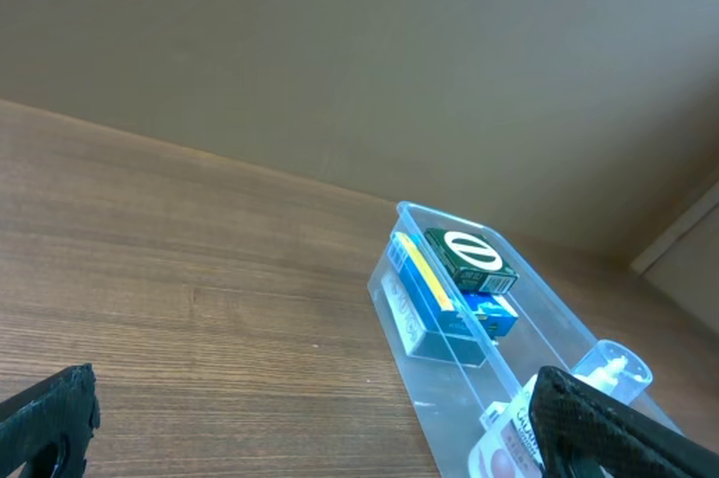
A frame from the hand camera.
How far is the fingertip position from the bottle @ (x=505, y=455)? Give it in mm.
224 millimetres
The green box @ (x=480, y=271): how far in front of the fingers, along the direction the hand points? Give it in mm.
256 millimetres
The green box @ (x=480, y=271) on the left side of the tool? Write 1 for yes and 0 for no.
0
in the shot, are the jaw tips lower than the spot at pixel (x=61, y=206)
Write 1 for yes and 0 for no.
1
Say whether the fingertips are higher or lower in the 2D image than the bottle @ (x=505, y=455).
higher
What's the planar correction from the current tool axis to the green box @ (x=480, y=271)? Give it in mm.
138 millimetres right / 128 millimetres down
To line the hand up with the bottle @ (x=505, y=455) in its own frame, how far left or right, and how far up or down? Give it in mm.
111 millimetres right / 163 millimetres down
